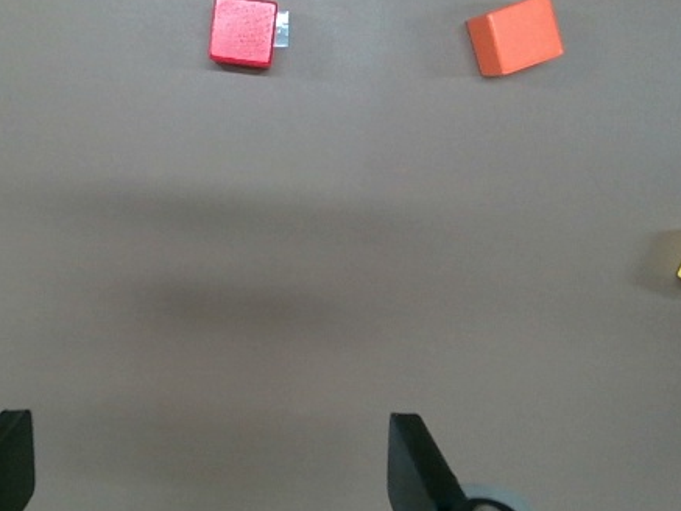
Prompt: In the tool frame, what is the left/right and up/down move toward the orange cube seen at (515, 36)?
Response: The gripper should go 21.4 cm right and 16.0 cm up.

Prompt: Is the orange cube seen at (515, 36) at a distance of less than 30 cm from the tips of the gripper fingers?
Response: No.

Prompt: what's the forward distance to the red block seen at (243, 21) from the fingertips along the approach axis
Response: 31.8 cm in the pointing direction.

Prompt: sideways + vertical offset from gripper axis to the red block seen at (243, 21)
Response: The alignment correction needed for the red block seen at (243, 21) in the gripper's frame is 0.4 cm right and 17.2 cm up.

